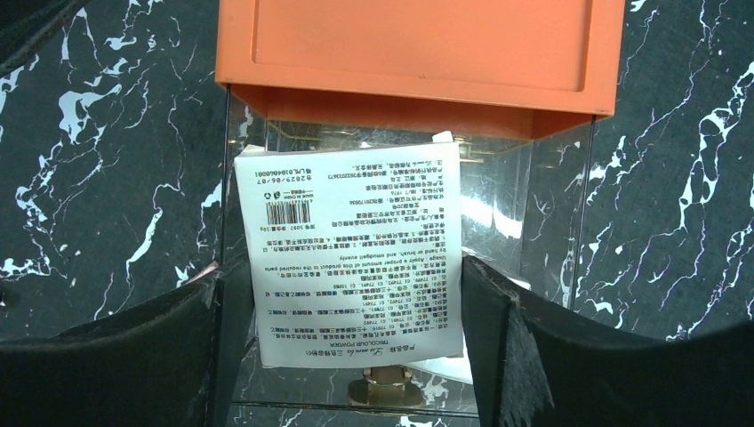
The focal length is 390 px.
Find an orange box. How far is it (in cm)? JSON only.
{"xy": [419, 44], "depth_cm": 15.5}
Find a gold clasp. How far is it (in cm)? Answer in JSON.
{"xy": [382, 391], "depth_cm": 19.1}
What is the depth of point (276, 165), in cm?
12.4
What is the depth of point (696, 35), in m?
0.304
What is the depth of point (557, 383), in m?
0.068
